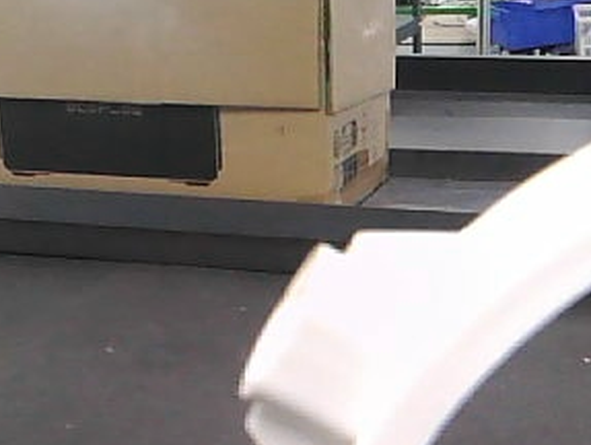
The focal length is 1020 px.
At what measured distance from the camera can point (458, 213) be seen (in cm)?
91.0

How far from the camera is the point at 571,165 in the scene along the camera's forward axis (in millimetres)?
104

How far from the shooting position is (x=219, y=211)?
0.97m

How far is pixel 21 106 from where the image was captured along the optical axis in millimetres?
1033

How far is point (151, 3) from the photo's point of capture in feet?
3.14

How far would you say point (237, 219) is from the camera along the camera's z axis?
97.1 centimetres

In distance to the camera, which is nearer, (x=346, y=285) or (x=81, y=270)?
(x=346, y=285)

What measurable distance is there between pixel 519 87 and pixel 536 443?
111.3 cm

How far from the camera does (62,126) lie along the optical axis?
3.367ft

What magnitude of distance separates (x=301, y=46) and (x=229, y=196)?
0.16 m

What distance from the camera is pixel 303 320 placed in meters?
0.09

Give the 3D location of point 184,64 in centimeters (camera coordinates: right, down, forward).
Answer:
(-10.2, -14.5, 96.3)

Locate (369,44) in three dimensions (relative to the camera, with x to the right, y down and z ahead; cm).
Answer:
(7.4, -17.6, 103.0)

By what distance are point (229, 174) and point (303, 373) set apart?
35.45 inches

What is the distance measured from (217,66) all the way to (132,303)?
23.2cm

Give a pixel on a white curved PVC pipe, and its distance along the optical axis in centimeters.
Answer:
(536,227), 9.2 centimeters

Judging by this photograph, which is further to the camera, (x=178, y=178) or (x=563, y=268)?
(x=178, y=178)

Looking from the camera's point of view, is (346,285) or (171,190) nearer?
(346,285)
